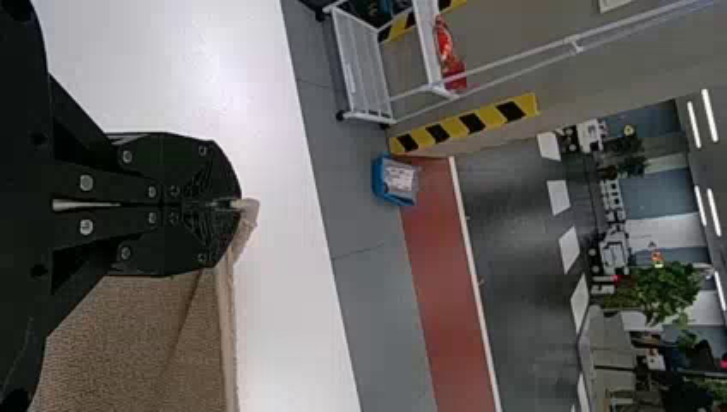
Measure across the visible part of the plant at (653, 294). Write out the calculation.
Physical size ≈ 145.7 cm
Edges: (614, 294), (696, 294)
Size in the image = 696 - 614 = 82 px
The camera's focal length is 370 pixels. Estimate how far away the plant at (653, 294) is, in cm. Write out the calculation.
Depth = focal length * physical size / size in the image = 370 * 145.7 / 82 = 657.4 cm
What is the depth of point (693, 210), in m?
10.641
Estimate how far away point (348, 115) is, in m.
1.767
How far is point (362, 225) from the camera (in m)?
1.813
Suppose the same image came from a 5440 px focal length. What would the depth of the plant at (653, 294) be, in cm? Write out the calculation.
Depth = focal length * physical size / size in the image = 5440 * 145.7 / 82 = 9666.0 cm
